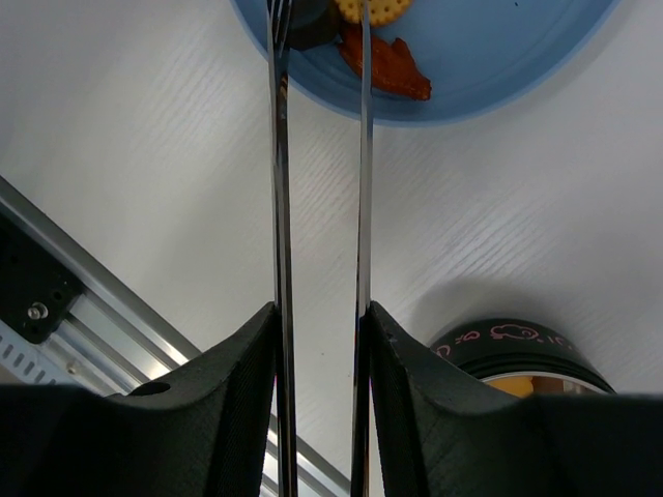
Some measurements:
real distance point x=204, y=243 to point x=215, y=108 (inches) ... 3.5
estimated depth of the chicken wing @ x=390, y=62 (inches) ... 8.1
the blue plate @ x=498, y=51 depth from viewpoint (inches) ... 8.2
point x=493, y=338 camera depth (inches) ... 9.1
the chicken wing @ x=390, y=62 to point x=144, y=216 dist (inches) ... 7.4
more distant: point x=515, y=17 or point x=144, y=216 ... point x=144, y=216
